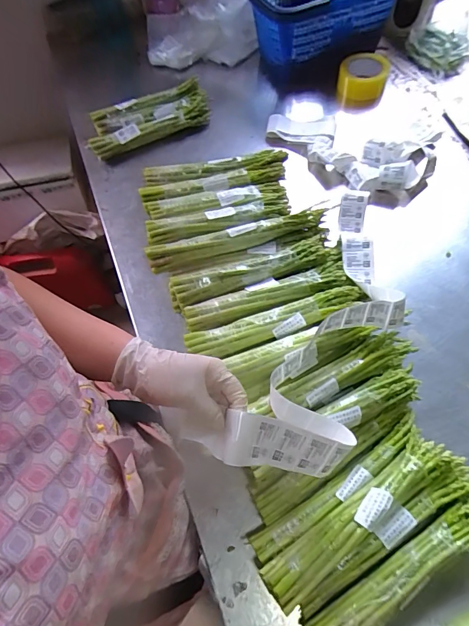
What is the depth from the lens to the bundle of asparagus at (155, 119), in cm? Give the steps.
Edge pixels: (86, 142), (207, 99)
True span across the view ≈ 29.5 cm
Span in pixels = √((207 − 86)² + (142 − 99)²) = 128 px
Focal length ≈ 390 px
Depth = focal length × true span ÷ span in pixels = 390 × 29.5 ÷ 128 = 89.9 cm
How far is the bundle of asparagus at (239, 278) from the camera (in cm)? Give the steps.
Edge pixels: (170, 296), (325, 244)
True span across the view ≈ 26.6 cm
Span in pixels = √((325 − 170)² + (296 − 244)²) = 163 px
Depth = focal length × true span ÷ span in pixels = 390 × 26.6 ÷ 163 = 63.6 cm
